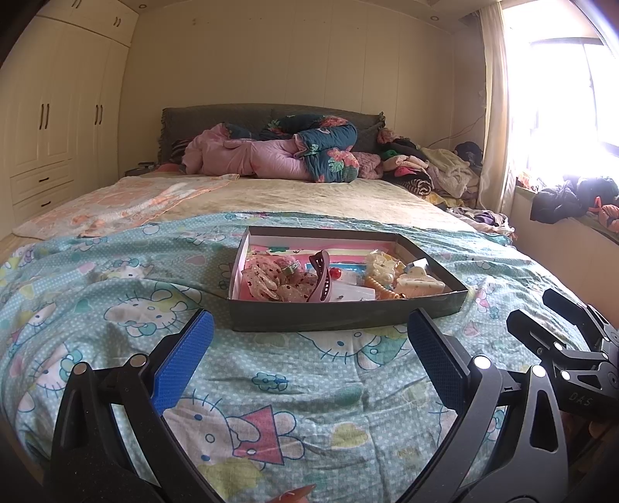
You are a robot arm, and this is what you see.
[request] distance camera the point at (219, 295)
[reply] It's roughly 27.8 centimeters from the lens.
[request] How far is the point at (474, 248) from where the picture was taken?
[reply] The camera is 53.6 centimeters from the point at (474, 248).
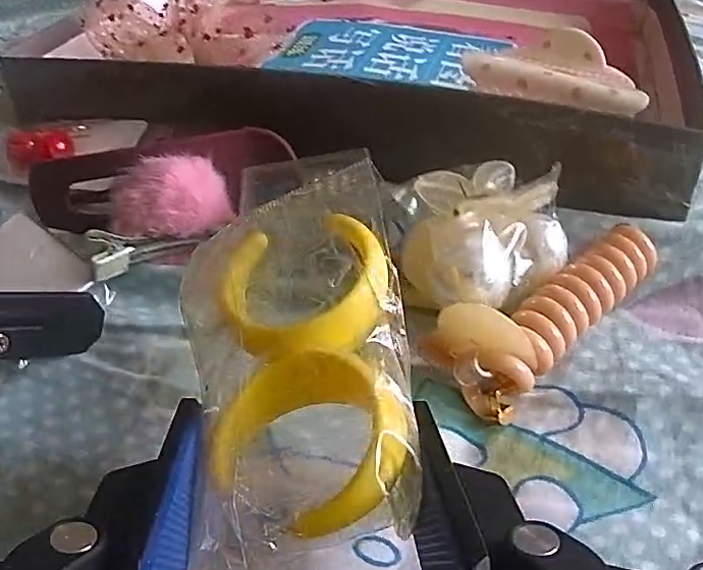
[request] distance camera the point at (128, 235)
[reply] It's roughly 17.8 centimeters from the lens.
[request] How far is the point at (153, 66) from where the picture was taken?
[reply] The camera is 22.0 centimeters from the point at (153, 66).
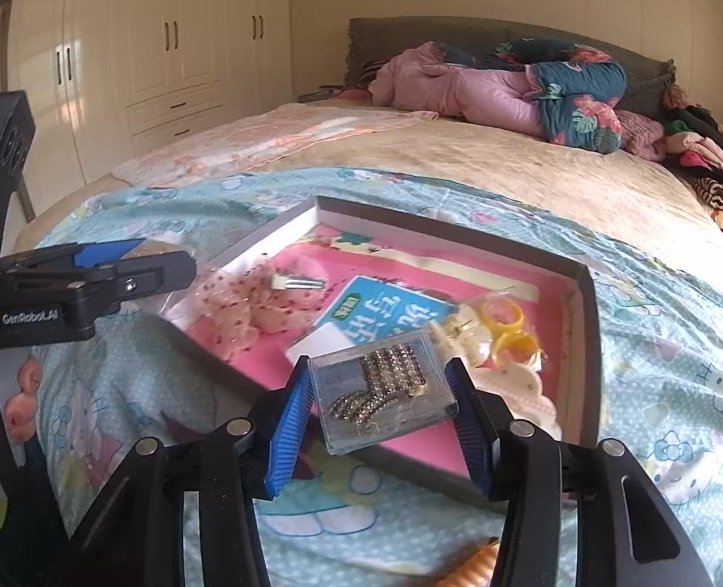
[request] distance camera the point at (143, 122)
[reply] It's roughly 155.3 centimeters from the lens.
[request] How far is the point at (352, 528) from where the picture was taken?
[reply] The camera is 13.5 centimeters from the point at (352, 528).
